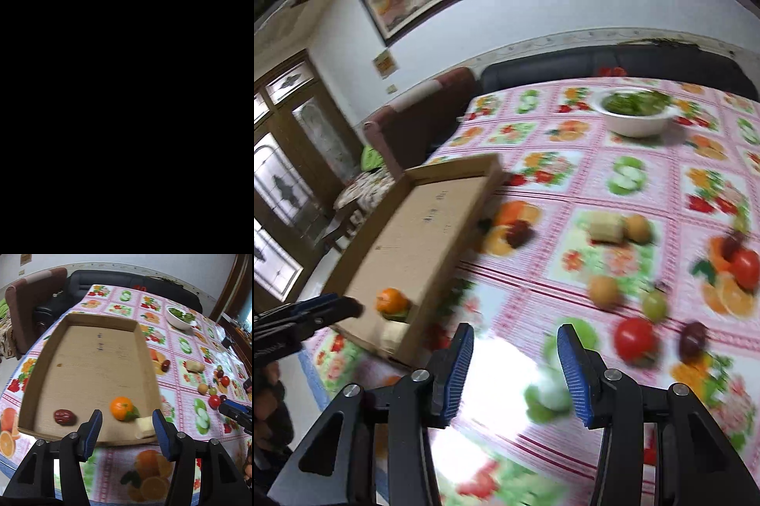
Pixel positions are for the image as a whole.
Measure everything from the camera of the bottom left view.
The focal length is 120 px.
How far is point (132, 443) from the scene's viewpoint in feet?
0.43

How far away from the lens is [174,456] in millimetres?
61

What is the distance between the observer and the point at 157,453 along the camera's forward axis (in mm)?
157

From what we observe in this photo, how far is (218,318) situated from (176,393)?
5.837 feet

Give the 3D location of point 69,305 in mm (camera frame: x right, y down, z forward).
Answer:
(-647, -859, 1065)

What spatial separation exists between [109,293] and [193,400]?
0.53 meters

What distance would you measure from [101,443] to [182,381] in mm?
223

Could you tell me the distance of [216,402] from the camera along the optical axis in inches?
8.55

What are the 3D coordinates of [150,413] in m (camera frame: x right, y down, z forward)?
(0.041, 0.056, 0.192)

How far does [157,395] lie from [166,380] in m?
0.08

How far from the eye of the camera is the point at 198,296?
1141 mm

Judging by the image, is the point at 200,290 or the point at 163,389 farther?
the point at 200,290

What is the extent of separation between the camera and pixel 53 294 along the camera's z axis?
3.215 feet

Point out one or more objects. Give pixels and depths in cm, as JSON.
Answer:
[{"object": "red date", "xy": [64, 417], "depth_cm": 14.4}, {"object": "shallow cardboard box", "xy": [86, 318], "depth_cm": 28.3}, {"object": "leaf", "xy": [132, 413], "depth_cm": 16.5}]

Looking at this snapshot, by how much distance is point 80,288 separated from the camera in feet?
3.56

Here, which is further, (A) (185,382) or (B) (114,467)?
(A) (185,382)

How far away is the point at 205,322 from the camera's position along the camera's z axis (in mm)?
524
